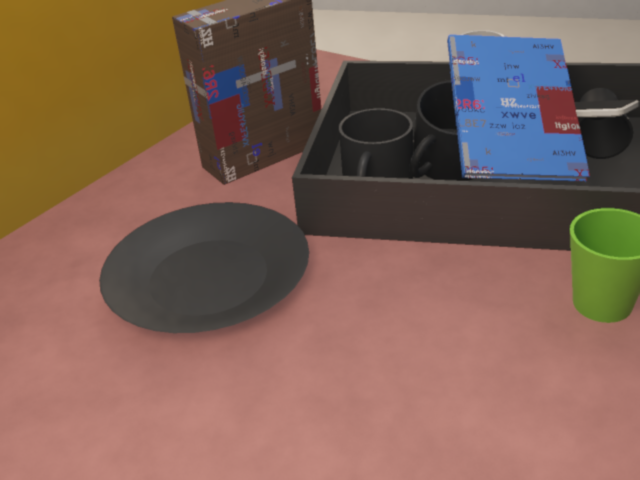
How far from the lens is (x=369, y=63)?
102.2 centimetres

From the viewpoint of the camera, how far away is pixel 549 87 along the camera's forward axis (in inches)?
33.56

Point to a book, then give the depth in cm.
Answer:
[515,109], 83.4 cm

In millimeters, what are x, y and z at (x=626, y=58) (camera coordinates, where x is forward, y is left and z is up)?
(2708, -1091, 646)

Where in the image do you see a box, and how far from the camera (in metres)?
(249, 82), 0.896 metres

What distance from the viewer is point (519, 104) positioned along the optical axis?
838mm

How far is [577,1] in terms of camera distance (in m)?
3.006

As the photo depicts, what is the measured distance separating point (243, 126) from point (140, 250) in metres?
0.204

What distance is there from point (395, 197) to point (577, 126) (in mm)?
220

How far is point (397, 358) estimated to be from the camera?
682 mm

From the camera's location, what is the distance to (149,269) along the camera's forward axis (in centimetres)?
80.8

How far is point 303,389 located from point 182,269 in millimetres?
219

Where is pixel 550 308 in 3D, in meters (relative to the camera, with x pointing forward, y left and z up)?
(0.718, -0.218, -0.065)

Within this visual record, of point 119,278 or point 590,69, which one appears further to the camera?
point 590,69

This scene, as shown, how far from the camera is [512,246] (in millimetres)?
796

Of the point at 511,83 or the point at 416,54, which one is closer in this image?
the point at 511,83

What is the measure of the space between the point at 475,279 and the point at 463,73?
246mm

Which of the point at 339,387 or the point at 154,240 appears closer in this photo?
the point at 339,387

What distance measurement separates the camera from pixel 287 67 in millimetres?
918
